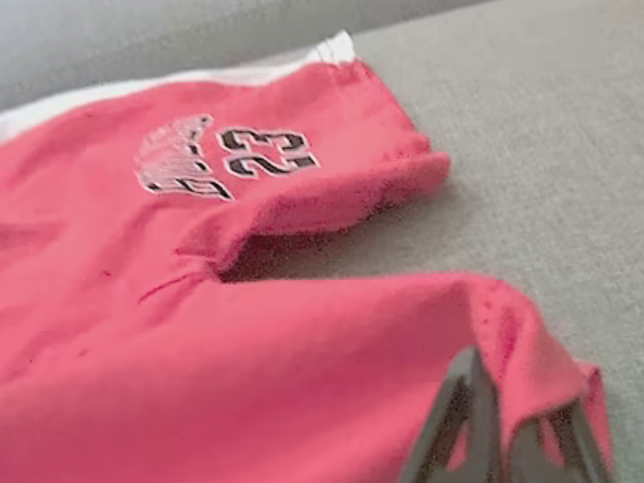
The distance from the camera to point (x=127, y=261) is 10.4 inches.
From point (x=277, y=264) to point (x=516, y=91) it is 5.0 inches.
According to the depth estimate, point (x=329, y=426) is 6.8 inches from the camera.
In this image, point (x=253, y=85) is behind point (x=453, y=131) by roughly 1.8 inches.
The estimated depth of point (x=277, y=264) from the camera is 10.6 inches.
